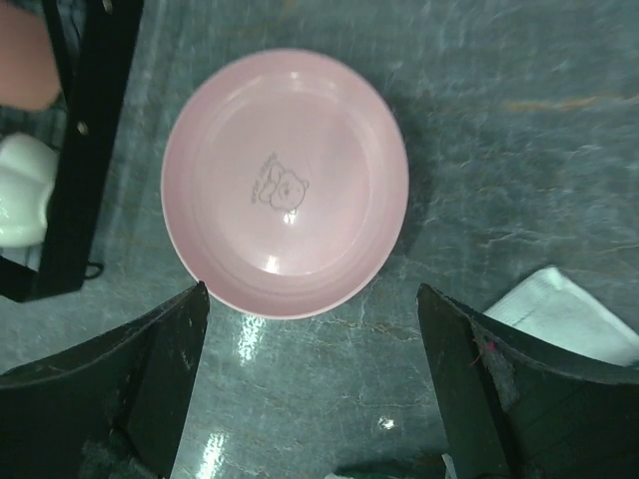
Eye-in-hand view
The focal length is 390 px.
<question>If the robot picked up the pink plate at (285, 170), would it need to carry it left or right to reach the small white cloth at (549, 308)?
A: left
B: right</question>
<answer>B</answer>
<question>Is the claw left of the orange mug?
A: No
B: Yes</question>
<answer>A</answer>
<question>For reaching the pink plate at (285, 170), does the small white cloth at (549, 308) go up or down in the picture?
A: down
B: up</question>
<answer>B</answer>
